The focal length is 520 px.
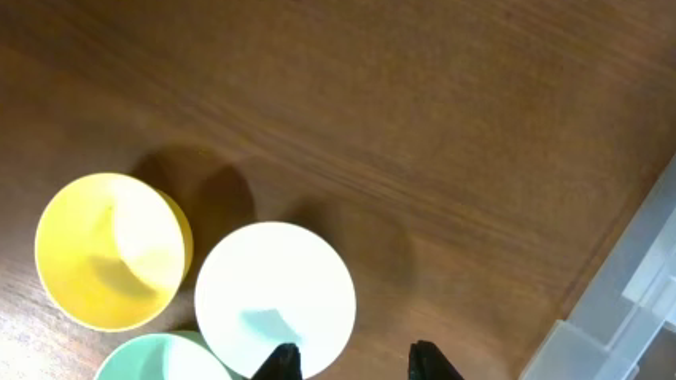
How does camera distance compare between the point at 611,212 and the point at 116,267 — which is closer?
the point at 611,212

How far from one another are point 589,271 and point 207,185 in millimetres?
315

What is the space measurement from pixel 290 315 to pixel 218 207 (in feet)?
0.351

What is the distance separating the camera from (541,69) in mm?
394

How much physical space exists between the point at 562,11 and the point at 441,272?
22.5 cm

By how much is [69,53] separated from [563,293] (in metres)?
0.454

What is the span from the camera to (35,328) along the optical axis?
18.14 inches

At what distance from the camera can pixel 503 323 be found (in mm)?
406

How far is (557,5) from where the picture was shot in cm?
39.1

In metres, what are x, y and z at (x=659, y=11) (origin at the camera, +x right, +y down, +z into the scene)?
(0.246, -0.137, 0.381)

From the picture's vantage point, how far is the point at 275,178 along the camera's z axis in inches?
16.78

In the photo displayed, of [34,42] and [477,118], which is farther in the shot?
[34,42]

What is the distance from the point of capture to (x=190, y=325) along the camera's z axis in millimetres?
443

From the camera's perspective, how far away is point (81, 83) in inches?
17.57

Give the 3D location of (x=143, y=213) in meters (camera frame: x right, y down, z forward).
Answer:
(-0.162, 0.020, 0.439)

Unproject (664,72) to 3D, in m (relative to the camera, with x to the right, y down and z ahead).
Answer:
(0.251, -0.090, 0.382)

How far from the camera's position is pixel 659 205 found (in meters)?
0.375

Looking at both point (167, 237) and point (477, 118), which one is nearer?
point (477, 118)

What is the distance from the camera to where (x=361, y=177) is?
1.367ft

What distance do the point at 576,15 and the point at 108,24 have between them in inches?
14.99

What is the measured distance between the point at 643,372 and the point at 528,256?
5.02 inches
